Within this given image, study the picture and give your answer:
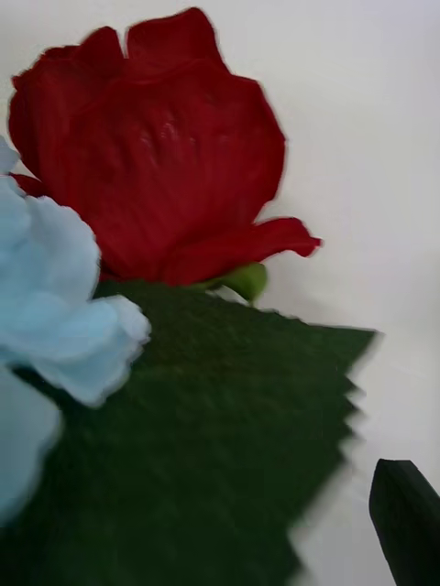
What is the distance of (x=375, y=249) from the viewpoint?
0.453ft

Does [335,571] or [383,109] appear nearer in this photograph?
[335,571]

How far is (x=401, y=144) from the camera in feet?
0.48

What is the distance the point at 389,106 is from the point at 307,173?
0.05 m

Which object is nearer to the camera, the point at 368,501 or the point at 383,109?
the point at 368,501

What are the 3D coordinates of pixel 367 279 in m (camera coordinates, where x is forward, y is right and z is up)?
(0.136, 0.057, 0.006)

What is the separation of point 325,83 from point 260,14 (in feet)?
0.14

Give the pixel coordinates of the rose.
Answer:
(156, 147)

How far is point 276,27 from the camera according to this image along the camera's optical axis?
0.15m

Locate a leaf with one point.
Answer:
(203,430)

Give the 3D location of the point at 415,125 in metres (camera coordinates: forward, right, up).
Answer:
(0.148, 0.083, 0.070)

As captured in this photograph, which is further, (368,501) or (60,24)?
(60,24)

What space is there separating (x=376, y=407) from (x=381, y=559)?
1.98 inches

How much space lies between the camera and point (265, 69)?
0.15 meters

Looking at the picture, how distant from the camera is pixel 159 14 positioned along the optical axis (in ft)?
0.48

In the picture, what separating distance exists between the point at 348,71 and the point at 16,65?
0.13 metres

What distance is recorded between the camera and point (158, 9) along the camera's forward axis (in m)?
0.15

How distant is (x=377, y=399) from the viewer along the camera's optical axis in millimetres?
129

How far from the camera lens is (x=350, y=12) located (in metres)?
0.15
